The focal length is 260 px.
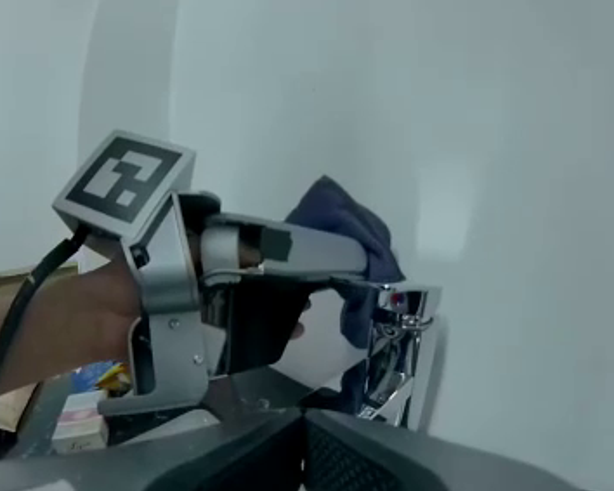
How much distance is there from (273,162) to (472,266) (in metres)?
0.268

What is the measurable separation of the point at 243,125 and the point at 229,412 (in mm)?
393

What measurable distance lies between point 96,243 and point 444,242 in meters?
0.260

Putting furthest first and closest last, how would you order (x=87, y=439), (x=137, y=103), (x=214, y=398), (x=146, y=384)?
(x=137, y=103) → (x=214, y=398) → (x=87, y=439) → (x=146, y=384)

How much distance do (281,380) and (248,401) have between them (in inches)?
2.26

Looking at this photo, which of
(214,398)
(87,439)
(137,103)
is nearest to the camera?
(87,439)

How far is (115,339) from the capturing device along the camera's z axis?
0.118 m

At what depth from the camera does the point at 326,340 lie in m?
0.298

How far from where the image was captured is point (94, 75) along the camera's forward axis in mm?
415

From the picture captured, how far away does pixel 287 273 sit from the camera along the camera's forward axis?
0.138m

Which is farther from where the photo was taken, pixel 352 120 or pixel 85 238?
pixel 352 120

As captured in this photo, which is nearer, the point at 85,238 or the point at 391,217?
the point at 85,238

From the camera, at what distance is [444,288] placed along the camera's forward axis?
8.64 inches

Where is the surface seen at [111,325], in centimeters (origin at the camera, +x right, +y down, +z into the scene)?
(-10.7, 4.1, 11.9)

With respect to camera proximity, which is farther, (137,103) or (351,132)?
(137,103)

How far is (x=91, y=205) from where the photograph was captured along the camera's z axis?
11.1cm

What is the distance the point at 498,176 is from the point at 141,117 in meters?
0.638

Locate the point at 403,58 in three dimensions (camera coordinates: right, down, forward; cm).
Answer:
(9.4, -18.8, 23.0)

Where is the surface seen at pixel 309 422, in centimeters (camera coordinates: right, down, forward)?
(0.1, 6.7, 8.5)

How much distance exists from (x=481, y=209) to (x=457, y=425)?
210 millimetres

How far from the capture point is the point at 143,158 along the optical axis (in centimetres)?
13.0

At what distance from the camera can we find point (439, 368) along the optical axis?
0.220 m

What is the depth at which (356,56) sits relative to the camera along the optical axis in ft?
0.857
